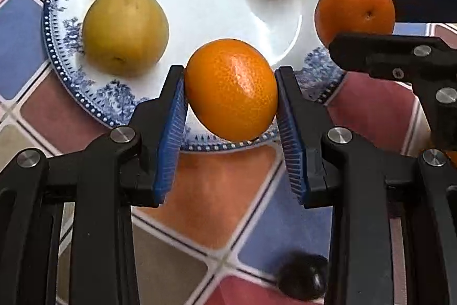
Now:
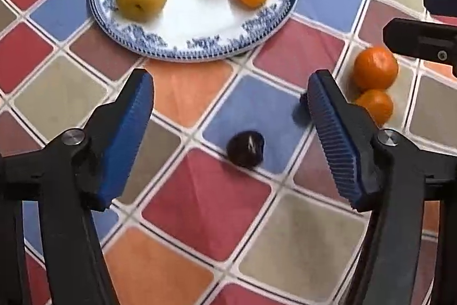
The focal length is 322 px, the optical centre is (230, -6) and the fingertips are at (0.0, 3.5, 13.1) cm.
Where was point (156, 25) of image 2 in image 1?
[150, 78]
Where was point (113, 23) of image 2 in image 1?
[82, 79]
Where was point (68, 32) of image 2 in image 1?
[16, 83]
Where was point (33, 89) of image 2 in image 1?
out of view
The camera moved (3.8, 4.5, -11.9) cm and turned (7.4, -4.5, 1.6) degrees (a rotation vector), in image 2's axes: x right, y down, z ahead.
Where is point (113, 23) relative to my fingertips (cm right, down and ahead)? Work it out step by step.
Same point in image 1: (82, 79)
Lens distortion: noticeable, but triangulation still works here
Corrected for the turn = (82, 79) rotated by (-7.4, 4.5, -1.6) degrees = (109, 126)
Parallax in y = 126 - 23 = 103 px
Pixels from centre = 126 - (-6) = 132 px
Depth = (focal length * move down - pixels from centre * move ahead) / parallax = (322 * 4.5 - 132 * (-11.9)) / 103 = (1449 - (-1570.8)) / 103 = 3019.8 / 103 = 29.3 cm
Right of the camera: about -11.2 cm
Down from the camera: about 2.8 cm
Offset = (right, down, depth) - fingertips = (-11.2, 2.8, 29.3) - (0.0, 3.5, 13.1) = (-11.2, -0.7, 16.2) cm
Would the fingertips close on that exact spot? no
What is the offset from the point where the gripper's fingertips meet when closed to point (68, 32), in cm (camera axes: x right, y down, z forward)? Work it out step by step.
Same point in image 1: (16, 83)
Lens distortion: too large to triangulate
Depth: about 28.8 cm
Right of the camera: about -16.1 cm
Down from the camera: about 3.7 cm
Offset = (right, down, depth) - fingertips = (-16.1, 3.7, 28.8) - (0.0, 3.5, 13.1) = (-16.1, 0.2, 15.7) cm
Would the fingertips close on that exact spot? no
